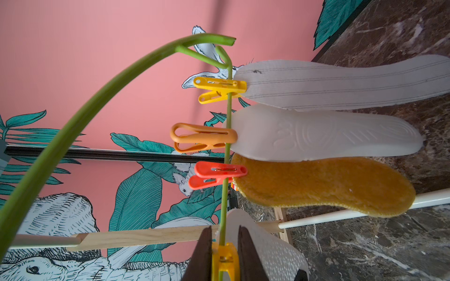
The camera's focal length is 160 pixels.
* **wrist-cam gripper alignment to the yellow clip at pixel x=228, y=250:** Right by 0.1 inches / down by 0.2 inches.
